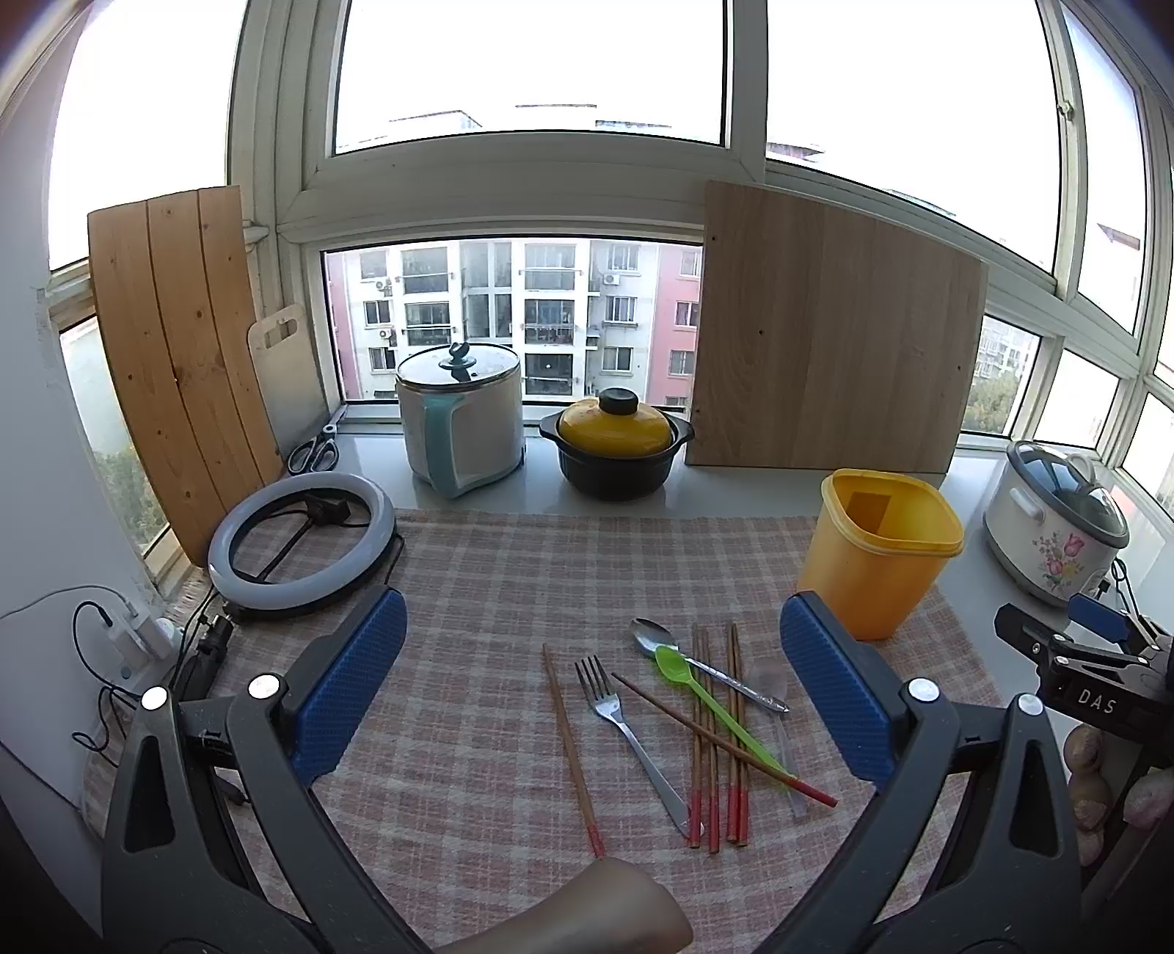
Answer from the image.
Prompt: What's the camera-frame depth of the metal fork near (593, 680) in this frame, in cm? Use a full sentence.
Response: Seen from the camera, the metal fork near (593, 680) lies at a depth of 35.3 cm.

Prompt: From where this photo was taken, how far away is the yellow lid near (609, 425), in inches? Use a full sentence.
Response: The camera is separated from the yellow lid near (609, 425) by 21.6 in.

